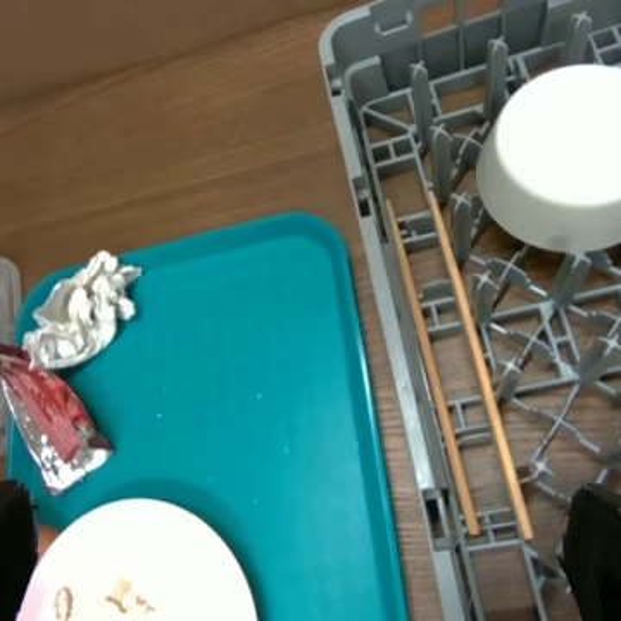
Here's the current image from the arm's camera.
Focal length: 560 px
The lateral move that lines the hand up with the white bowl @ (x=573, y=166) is 158 millimetres to the right.
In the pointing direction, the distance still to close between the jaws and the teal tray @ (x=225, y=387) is 301 millimetres.
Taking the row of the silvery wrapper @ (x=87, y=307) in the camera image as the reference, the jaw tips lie below it.
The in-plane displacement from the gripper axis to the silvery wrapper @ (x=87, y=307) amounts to 178 millimetres to the left and 121 millimetres down.
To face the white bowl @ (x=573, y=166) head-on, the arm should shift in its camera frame up.
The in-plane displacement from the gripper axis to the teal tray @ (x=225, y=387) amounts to 60 millimetres to the left and 167 millimetres down.
